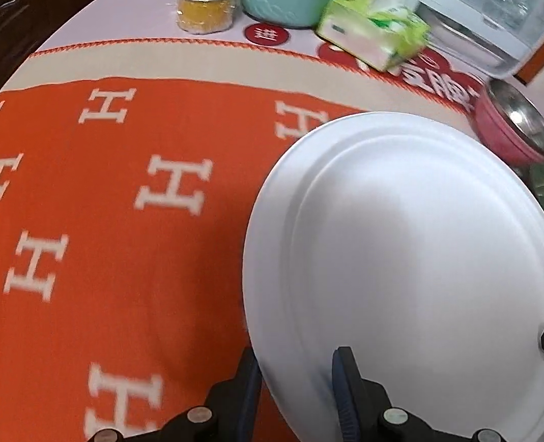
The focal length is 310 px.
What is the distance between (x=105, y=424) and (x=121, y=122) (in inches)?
8.37

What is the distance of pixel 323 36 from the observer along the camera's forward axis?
0.34 meters

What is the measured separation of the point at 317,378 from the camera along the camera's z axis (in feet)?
0.34

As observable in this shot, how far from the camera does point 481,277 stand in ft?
0.51

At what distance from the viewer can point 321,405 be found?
9.7 cm

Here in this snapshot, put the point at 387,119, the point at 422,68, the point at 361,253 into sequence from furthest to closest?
the point at 422,68 > the point at 387,119 > the point at 361,253

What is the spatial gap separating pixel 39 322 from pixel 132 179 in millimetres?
112

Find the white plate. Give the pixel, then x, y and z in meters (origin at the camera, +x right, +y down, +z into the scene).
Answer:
(417, 280), at (0.074, 0.028, 0.145)

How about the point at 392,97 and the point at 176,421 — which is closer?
the point at 176,421

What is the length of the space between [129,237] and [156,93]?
0.450 ft

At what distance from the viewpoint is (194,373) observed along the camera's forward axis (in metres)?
0.15

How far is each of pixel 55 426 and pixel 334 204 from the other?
0.650ft

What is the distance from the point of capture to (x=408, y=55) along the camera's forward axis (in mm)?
327

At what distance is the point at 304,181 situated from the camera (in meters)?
0.14

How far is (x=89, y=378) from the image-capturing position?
0.14 meters

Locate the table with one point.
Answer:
(132, 10)

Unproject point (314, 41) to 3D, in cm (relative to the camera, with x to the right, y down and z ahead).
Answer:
(4.6, -22.0, 33.5)

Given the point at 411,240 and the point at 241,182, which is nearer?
the point at 411,240

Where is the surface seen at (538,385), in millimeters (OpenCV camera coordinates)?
(161, 90, 117)
